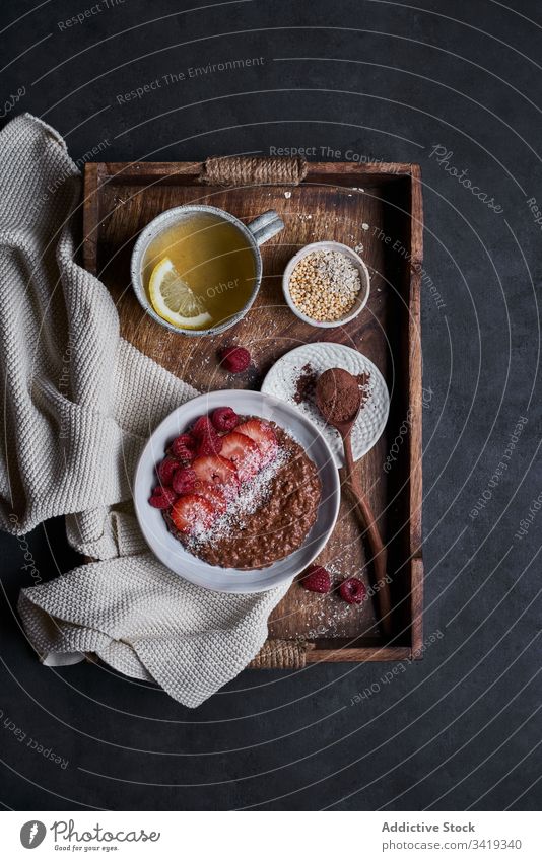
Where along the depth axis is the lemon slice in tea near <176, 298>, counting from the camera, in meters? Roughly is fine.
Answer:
Roughly 0.89 meters.
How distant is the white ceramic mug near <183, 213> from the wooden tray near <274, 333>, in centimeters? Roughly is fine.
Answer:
Best guess: 12 centimeters.
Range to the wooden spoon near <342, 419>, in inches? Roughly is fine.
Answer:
Somewhere near 35 inches.
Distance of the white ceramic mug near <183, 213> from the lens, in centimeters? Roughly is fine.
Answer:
The camera is 88 centimeters from the white ceramic mug near <183, 213>.
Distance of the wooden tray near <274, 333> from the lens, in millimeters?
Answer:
913 millimeters.
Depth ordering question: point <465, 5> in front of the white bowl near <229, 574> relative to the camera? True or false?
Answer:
False.
